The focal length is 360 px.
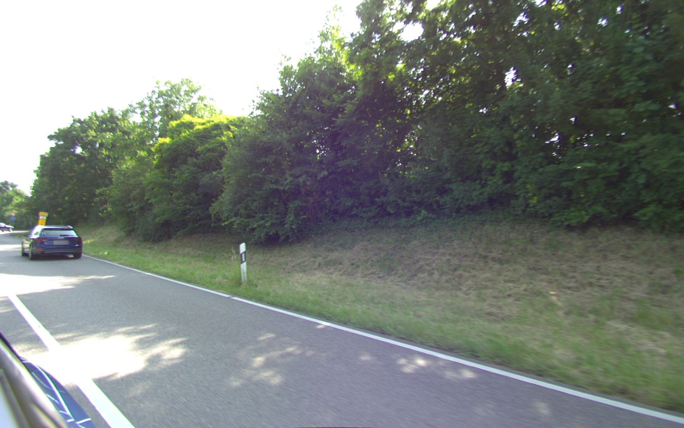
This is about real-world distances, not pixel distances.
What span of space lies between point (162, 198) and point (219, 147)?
488 centimetres

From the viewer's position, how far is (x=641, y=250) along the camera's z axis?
22.6ft

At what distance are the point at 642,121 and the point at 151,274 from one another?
43.6 ft

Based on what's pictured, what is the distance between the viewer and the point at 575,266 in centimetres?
719

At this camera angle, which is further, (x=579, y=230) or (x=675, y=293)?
(x=579, y=230)

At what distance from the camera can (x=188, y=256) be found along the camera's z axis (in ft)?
55.6

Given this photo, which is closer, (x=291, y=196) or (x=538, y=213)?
(x=538, y=213)

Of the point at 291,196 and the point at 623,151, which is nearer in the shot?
the point at 623,151

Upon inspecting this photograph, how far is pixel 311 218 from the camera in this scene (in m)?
13.9

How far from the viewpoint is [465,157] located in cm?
1003

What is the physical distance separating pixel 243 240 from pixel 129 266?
15.0ft

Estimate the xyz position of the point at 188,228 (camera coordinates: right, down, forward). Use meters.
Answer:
(-8.55, 0.90, 20.48)

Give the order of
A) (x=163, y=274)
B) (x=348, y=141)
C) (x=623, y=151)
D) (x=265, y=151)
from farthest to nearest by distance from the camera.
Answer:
1. (x=265, y=151)
2. (x=348, y=141)
3. (x=163, y=274)
4. (x=623, y=151)

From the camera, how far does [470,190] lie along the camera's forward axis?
1023cm

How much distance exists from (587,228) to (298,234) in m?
9.19

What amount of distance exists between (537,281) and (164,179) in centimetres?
1923

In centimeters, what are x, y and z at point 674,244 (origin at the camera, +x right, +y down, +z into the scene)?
(637, 58, 669)

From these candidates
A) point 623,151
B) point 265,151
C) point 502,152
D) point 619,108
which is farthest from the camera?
point 265,151

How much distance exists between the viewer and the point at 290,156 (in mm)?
13726

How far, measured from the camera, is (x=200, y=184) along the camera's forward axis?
55.9ft

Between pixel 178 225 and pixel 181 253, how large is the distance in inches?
111

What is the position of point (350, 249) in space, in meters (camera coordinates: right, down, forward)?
(0.44, 1.16, 11.56)

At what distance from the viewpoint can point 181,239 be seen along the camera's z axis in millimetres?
20403
